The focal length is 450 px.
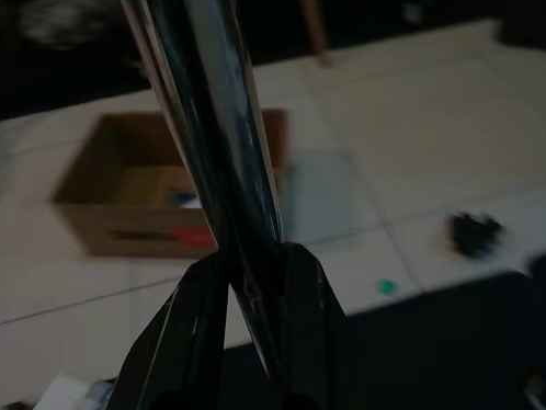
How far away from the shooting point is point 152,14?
71 mm

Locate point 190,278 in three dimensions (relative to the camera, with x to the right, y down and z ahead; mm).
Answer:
(-17, 16, 94)

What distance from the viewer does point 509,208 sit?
885mm

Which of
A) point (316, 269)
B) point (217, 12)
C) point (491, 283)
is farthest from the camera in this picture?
point (491, 283)

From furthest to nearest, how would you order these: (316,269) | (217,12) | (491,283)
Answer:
(491,283) → (316,269) → (217,12)

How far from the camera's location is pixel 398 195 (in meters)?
0.95

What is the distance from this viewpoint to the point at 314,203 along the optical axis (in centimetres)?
96.5

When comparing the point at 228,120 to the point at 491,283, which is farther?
the point at 491,283

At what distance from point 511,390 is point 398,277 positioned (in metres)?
0.26

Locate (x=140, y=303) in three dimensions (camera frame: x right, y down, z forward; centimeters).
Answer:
(-24.9, 18.6, 85.1)

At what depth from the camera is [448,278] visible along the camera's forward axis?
80.2 cm

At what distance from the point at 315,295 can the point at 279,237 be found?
2.0 cm

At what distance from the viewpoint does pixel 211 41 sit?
0.07 metres

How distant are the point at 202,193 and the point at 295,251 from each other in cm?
2.5

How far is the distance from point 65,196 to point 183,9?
883 mm

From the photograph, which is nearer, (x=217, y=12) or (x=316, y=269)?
(x=217, y=12)

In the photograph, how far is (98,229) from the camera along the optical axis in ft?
2.83

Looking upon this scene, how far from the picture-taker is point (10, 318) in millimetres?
864

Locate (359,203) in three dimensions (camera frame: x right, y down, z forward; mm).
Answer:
(186, -3, 950)

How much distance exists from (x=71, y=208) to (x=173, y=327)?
82.0 centimetres

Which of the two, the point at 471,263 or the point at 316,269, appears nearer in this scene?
the point at 316,269

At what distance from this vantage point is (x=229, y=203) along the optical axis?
0.288 feet
